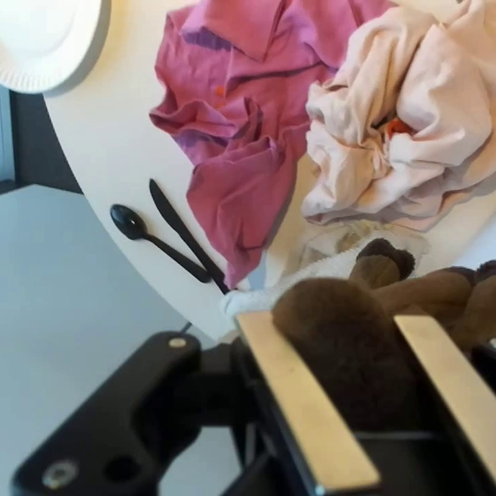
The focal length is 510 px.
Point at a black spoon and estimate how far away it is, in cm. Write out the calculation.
Position in the image: (127, 219)
Opposite edges: (111, 208), (198, 280)
Apparent span = sqrt((198 - 111)^2 + (280 - 208)^2) = 113 px
True span: about 14.3 cm
Depth = focal length * true span / apparent span = 510 * 14.3 / 113 = 64.5 cm
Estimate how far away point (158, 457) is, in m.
0.114
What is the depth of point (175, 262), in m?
0.634
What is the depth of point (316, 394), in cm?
9.6
